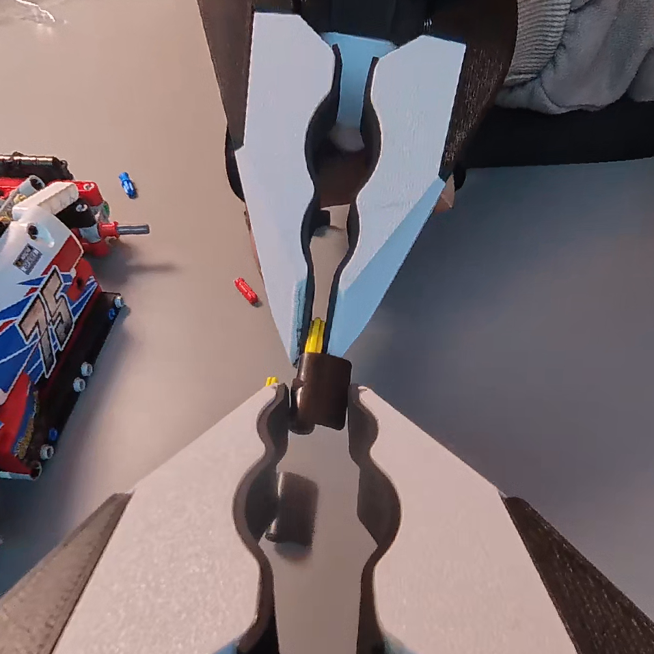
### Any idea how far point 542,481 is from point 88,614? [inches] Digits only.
6.4

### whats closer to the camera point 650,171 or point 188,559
point 188,559

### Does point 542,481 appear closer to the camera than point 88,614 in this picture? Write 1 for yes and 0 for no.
0

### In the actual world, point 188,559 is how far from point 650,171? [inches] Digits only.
12.7

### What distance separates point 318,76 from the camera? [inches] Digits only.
7.1

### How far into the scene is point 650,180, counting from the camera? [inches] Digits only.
12.1

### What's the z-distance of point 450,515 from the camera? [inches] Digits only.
3.4

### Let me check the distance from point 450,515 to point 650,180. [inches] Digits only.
11.1

